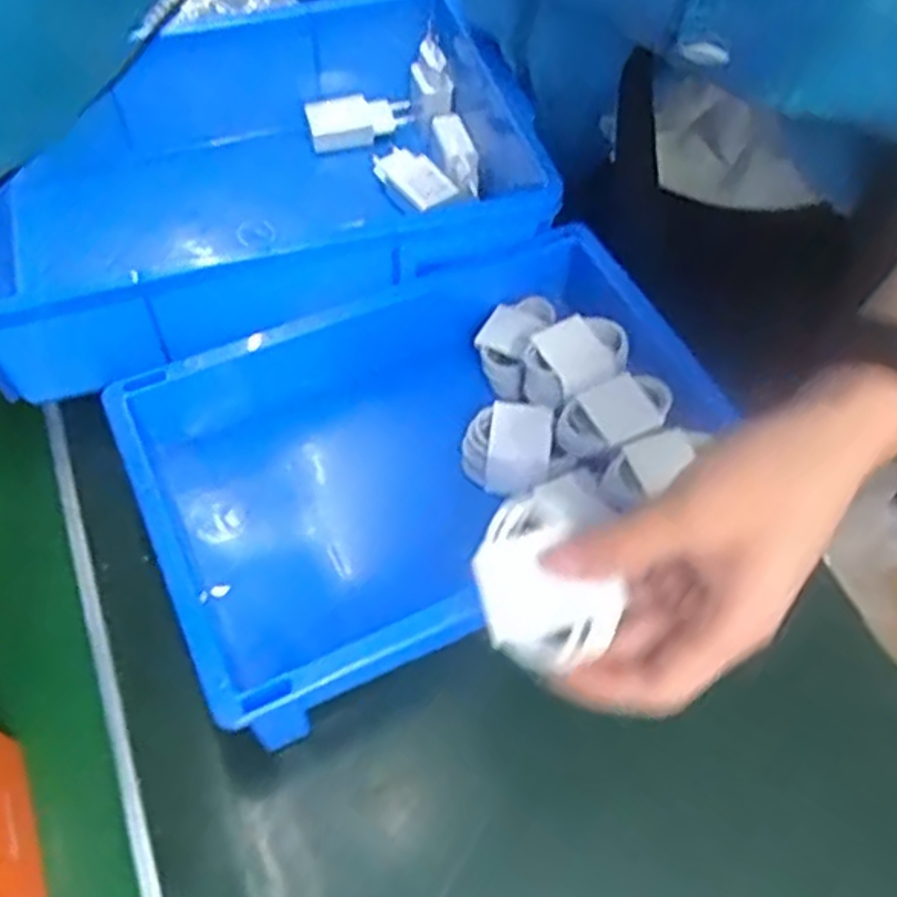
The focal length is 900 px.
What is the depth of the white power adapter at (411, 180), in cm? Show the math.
Edge pixels: (391, 149), (447, 203)
Actual size ≈ 5.7 cm
Apparent size = √((447 − 391)² + (203 − 149)²) = 78 px
Depth = focal length × actual size / apparent size = 900 × 5.7 / 78 = 65.8 cm
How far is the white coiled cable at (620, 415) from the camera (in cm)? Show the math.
Edge pixels: (555, 444), (669, 390)
Actual size ≈ 7.2 cm
Apparent size = √((669 − 555)² + (444 − 390)²) = 126 px
Depth = focal length × actual size / apparent size = 900 × 7.2 / 126 = 51.4 cm
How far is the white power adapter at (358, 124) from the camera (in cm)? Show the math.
Edge pixels: (307, 126), (410, 107)
Actual size ≈ 8.1 cm
Apparent size = √((410 − 307)² + (126 − 107)²) = 105 px
Depth = focal length × actual size / apparent size = 900 × 8.1 / 105 = 69.4 cm
